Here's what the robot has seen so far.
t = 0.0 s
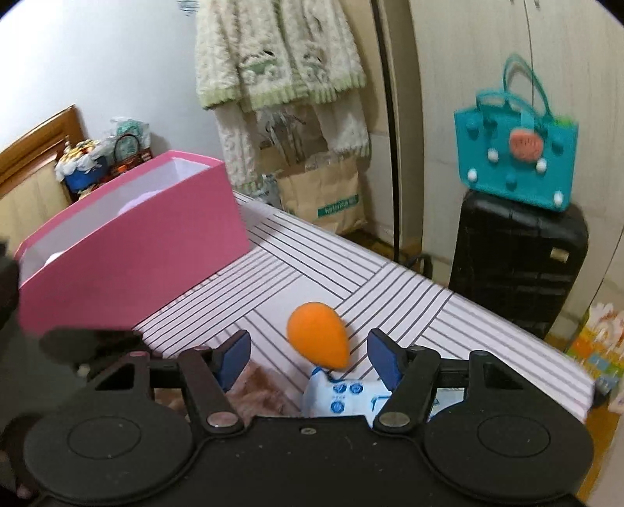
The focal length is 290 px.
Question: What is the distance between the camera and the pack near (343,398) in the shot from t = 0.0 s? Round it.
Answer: 15 cm

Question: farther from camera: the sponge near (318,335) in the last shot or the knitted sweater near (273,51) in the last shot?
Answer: The knitted sweater

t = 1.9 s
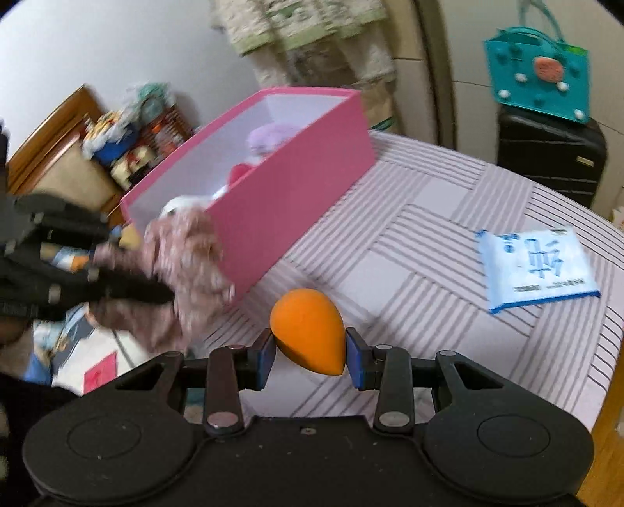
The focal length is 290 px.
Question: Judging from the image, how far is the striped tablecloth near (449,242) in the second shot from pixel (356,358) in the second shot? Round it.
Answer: 19 cm

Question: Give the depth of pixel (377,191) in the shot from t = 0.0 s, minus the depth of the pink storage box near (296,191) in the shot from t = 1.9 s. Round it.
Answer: 91 cm

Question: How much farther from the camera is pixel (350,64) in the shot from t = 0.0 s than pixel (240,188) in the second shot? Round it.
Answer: 53 cm

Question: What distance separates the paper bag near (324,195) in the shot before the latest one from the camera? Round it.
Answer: 104 cm

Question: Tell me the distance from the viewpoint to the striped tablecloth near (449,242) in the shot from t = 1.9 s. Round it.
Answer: 26 cm

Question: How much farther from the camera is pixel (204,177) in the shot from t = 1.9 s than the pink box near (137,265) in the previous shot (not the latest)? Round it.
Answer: 17 cm

